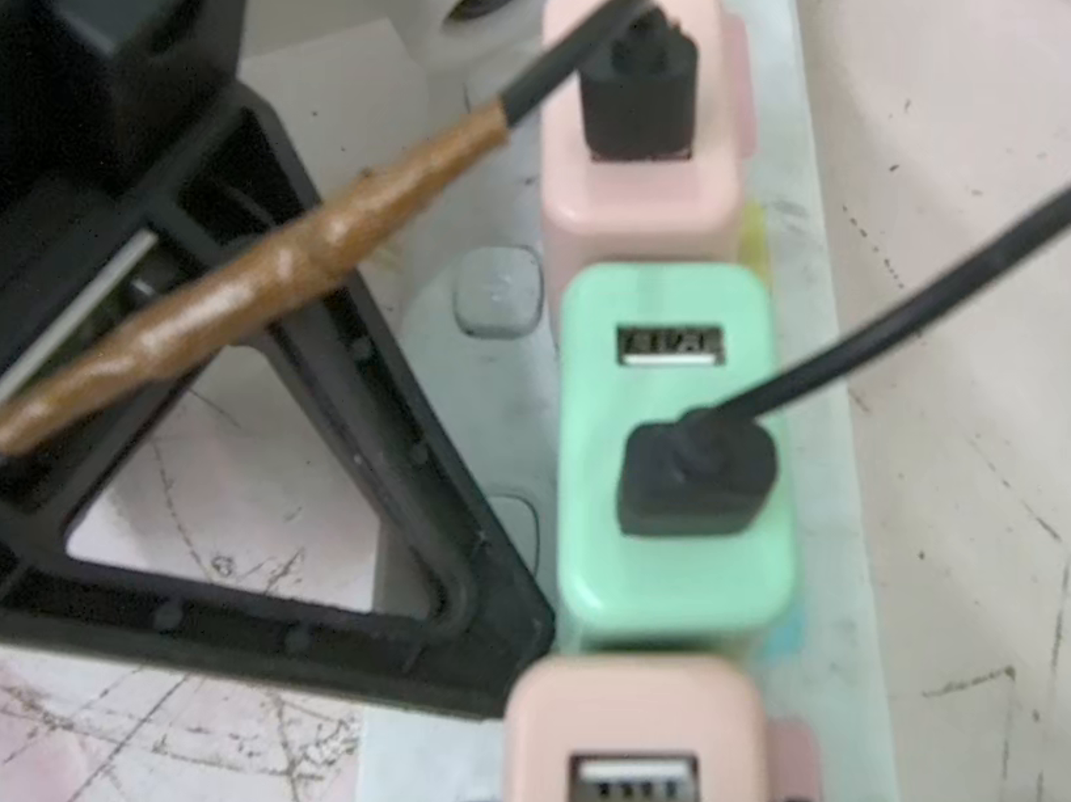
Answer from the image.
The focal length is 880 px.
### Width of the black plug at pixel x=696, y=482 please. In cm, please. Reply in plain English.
Looks like 1.5 centimeters.

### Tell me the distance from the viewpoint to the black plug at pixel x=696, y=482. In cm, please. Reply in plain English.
About 8.6 centimeters from the camera.

